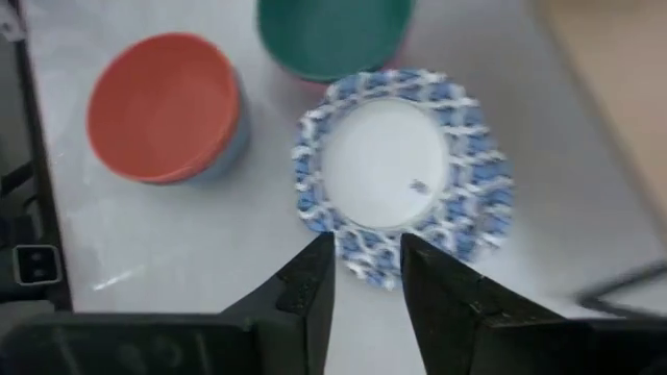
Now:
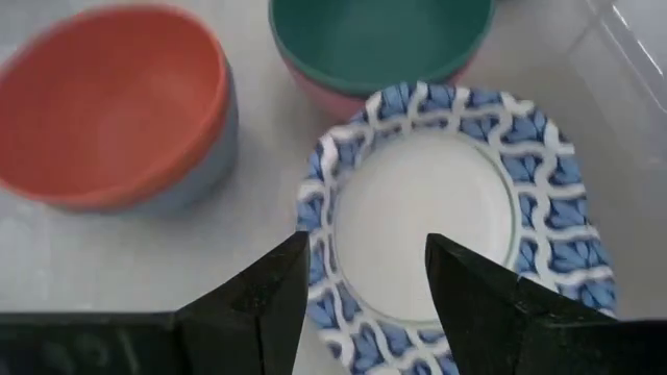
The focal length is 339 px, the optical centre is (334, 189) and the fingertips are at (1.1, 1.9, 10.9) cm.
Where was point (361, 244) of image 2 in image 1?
[343, 182]
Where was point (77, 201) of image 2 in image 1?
[155, 179]
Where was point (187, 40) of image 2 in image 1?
[200, 54]
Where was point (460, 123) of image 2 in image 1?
[397, 92]
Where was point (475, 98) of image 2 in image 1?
[403, 76]
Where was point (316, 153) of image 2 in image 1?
[300, 128]
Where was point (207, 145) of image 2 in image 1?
[232, 133]
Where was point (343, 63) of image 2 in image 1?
[313, 53]
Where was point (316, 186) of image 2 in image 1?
[303, 150]
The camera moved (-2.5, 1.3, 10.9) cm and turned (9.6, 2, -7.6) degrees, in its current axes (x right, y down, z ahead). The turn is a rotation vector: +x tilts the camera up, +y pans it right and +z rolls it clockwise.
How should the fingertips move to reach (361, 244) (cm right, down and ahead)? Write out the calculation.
Same point in image 1: (343, 182)
Lens distortion: small
Without the rotation = (343, 182) rotated by (-9.6, -2, 7.6) degrees = (328, 239)
Disparity in x = 328 - 361 = -33 px
Pixels from centre = 328 - 334 = -6 px
Depth = (focal length · move right - pixels from centre · move ahead) / disparity = (339 · (-2.5) - (-6) · 10.9) / (-33) = (-847.5 - (-65.4)) / (-33) = -782.1 / (-33) = 23.7 cm
Right of the camera = (x - centre x) · depth / focal length = (361 - 334) · 23.7 / 339 = 1.9 cm
Down from the camera = (y - centre y) · depth / focal length = (244 - 189) · 23.7 / 339 = 3.8 cm
From the fingertips = (right, down, depth) - fingertips = (1.9, 3.8, 23.7) - (1.1, 1.9, 10.9) = (0.8, 1.9, 12.8) cm
Between the fingers? no
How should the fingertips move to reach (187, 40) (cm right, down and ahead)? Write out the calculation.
Same point in image 1: (200, 54)
Lens distortion: small
Without the rotation = (200, 54) rotated by (-9.6, -2, 7.6) degrees = (209, 99)
Disparity in y = 99 - 40 = 59 px
Pixels from centre = 99 - 189 = -90 px
Depth = (focal length · move down - pixels from centre · move ahead) / disparity = (339 · 1.3 - (-90) · 10.9) / 59 = (440.7 - (-981)) / 59 = 1421.7 / 59 = 24.1 cm
Right of the camera ≈ -10.6 cm
Down from the camera ≈ -10.7 cm
From the fingertips = (right, down, depth) - fingertips = (-10.6, -10.7, 24.1) - (1.1, 1.9, 10.9) = (-11.7, -12.6, 13.2) cm
Between the fingers? no
